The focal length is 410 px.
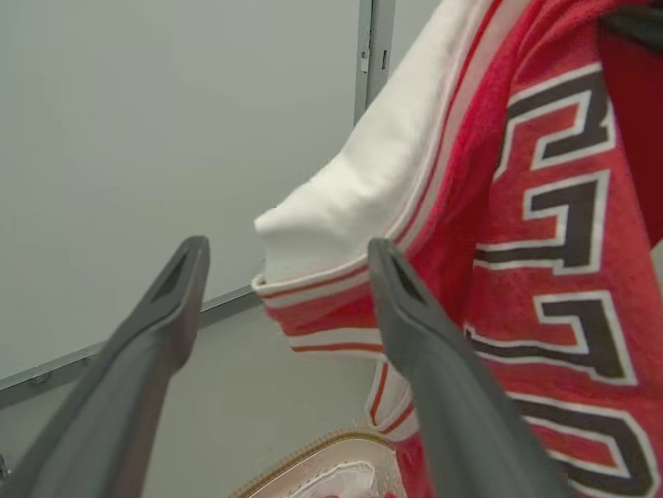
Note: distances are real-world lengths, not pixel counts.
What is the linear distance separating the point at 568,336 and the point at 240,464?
58.6 centimetres

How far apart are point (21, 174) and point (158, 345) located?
22.10 inches

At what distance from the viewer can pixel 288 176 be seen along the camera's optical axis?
0.751 metres

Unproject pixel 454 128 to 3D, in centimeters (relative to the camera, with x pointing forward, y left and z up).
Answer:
(13.2, -3.9, 3.9)

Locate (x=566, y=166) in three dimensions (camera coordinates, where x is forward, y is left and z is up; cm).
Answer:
(11.9, -6.5, 2.3)

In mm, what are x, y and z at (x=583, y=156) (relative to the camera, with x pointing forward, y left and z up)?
(116, -68, 25)

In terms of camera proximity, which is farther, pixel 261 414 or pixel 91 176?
pixel 261 414

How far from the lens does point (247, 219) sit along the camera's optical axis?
2.400 ft

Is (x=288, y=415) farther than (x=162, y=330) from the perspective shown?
Yes

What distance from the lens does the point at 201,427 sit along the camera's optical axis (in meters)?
0.634

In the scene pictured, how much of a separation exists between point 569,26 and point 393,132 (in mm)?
53

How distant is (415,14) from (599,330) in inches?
31.53

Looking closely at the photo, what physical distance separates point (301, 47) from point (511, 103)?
608mm

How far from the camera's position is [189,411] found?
65.4 cm

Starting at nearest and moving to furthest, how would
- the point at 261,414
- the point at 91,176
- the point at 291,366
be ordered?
the point at 91,176, the point at 261,414, the point at 291,366

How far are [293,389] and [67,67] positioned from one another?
0.596 m

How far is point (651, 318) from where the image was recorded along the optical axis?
0.369ft

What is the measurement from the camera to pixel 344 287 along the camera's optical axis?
13.5cm

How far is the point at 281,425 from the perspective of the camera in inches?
25.54

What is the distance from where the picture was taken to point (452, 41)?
133 millimetres

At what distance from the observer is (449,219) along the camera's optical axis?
14.0 centimetres

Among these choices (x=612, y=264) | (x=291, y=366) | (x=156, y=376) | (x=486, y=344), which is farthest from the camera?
(x=291, y=366)

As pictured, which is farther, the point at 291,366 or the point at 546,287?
the point at 291,366
